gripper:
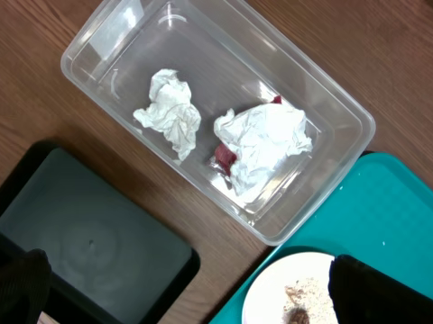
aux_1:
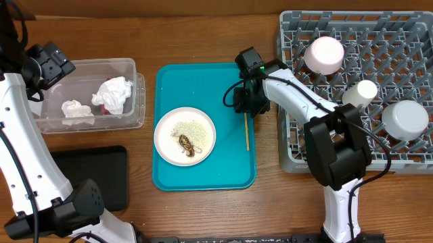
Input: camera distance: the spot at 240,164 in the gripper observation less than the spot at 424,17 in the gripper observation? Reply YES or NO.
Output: YES
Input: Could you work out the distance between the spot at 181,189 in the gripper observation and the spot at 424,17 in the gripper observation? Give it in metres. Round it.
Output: 0.44m
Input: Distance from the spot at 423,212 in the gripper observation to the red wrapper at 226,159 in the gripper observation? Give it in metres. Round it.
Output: 0.31m
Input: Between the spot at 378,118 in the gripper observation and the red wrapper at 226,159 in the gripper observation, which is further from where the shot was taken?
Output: the spot at 378,118 in the gripper observation
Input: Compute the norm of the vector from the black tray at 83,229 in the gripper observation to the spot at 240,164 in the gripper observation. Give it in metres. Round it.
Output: 0.24m
